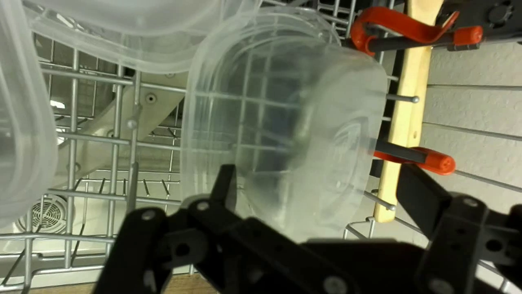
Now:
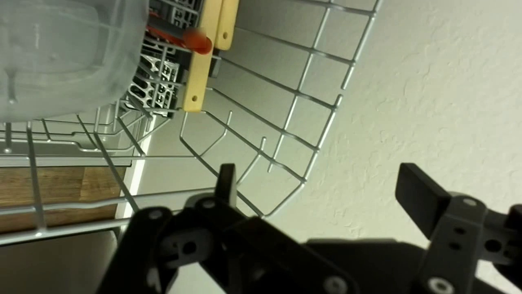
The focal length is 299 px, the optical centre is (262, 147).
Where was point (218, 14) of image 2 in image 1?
[409, 118]
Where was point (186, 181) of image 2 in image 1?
hidden
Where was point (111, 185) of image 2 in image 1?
hidden
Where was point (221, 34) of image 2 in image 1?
[412, 135]
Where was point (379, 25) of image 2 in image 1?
out of view
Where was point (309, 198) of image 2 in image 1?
out of view
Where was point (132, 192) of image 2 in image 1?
hidden
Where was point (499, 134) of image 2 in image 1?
out of view
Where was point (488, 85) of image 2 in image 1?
out of view
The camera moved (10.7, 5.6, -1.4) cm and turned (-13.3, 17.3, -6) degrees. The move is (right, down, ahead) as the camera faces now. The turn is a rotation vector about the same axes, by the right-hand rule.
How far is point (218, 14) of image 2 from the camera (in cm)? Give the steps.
Same point in image 1: (409, 118)
Lens distortion: small
With the camera's turn undone = (409, 118) rotated by (13.3, -17.3, 6) degrees = (318, 62)
Shift in x = 318 - 218 = 100 px
Pixels from centre = 318 - 262 = 56 px
Depth = (focal length * move right - pixels from centre * move ahead) / shift = (299 * 10.7 - 56 * (-1.4)) / 100 = (3199.3 - (-78.4)) / 100 = 3277.7 / 100 = 32.8 cm
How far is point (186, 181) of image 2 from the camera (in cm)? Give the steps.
Same point in image 1: hidden, so can't triangulate
Depth ≈ 73.4 cm
